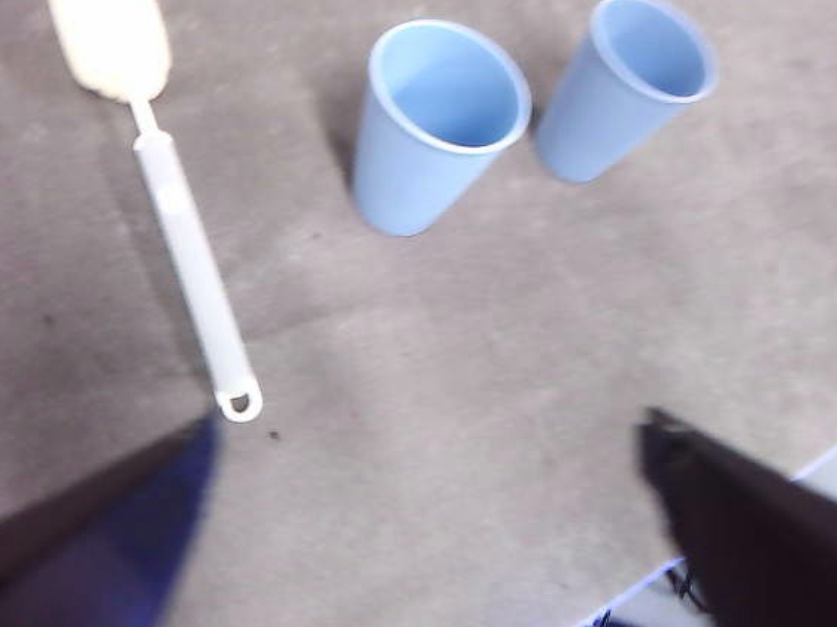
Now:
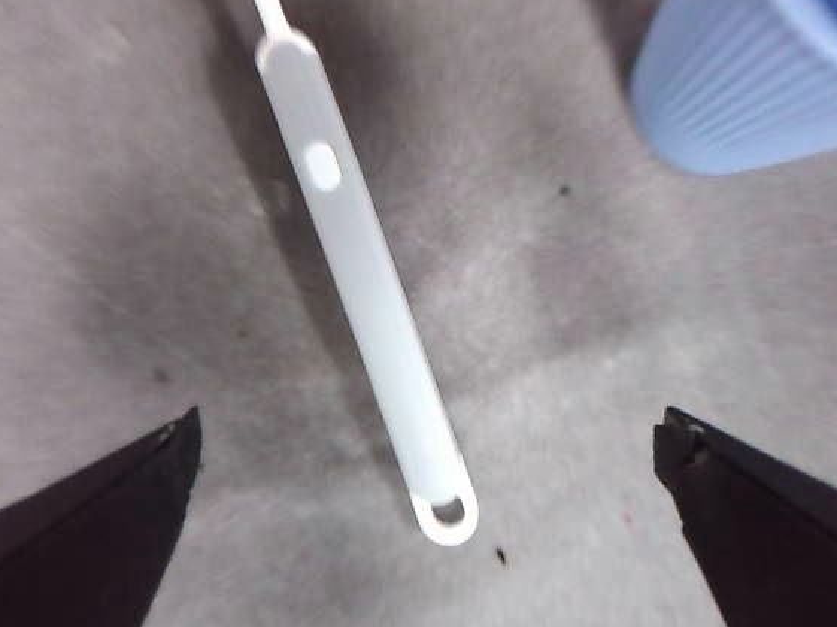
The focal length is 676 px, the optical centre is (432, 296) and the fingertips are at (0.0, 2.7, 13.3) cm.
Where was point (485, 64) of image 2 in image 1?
[271, 169]
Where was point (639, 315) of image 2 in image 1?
[359, 303]
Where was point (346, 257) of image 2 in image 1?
[183, 250]
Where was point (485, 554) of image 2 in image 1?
[264, 435]
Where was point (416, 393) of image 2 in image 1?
[223, 327]
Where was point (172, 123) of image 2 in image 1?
[72, 178]
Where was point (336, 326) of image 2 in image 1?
[171, 296]
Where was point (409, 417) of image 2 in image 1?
[217, 341]
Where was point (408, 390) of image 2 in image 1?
[218, 324]
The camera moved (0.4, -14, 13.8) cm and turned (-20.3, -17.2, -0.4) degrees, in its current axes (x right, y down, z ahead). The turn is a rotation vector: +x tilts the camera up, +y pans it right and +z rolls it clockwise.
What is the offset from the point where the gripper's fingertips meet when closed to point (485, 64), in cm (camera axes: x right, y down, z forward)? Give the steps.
Match in image 1: (271, 169)
Lens distortion: small
Corrected for the turn = (271, 169) rotated by (20.3, 17.2, 0.4) degrees = (473, -104)
Shift in y = -104 - 64 = -168 px
Pixels from centre = -104 - 296 = -400 px
Depth = (focal length * move down - pixels from centre * move ahead) / shift = (676 * (-14) - (-400) * 13.8) / (-168) = (-9464 - (-5520)) / (-168) = -3944 / (-168) = 23.5 cm
Right of the camera = (x - centre x) * depth / focal length = (485 - 432) * 23.5 / 676 = 1.8 cm
Down from the camera = (y - centre y) * depth / focal length = (64 - 296) * 23.5 / 676 = -8.1 cm
Offset = (right, down, depth) - fingertips = (1.8, -8.1, 23.5) - (0.0, 2.7, 13.3) = (1.8, -10.8, 10.2) cm
Between the fingers? no
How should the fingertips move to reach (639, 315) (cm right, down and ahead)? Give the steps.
Match in image 1: (359, 303)
Lens distortion: small
Corrected for the turn = (359, 303) rotated by (20.3, 17.2, 0.4) degrees = (569, 50)
Shift in y = 50 - 315 = -265 px
Pixels from centre = 50 - 296 = -246 px
Depth = (focal length * move down - pixels from centre * move ahead) / shift = (676 * (-14) - (-246) * 13.8) / (-265) = (-9464 - (-3394.8)) / (-265) = -6069.2 / (-265) = 22.9 cm
Right of the camera = (x - centre x) * depth / focal length = (639 - 432) * 22.9 / 676 = 7.0 cm
Down from the camera = (y - centre y) * depth / focal length = (315 - 296) * 22.9 / 676 = 0.6 cm
Offset = (right, down, depth) - fingertips = (7.0, 0.6, 22.9) - (0.0, 2.7, 13.3) = (7.0, -2.1, 9.6) cm
Between the fingers? no
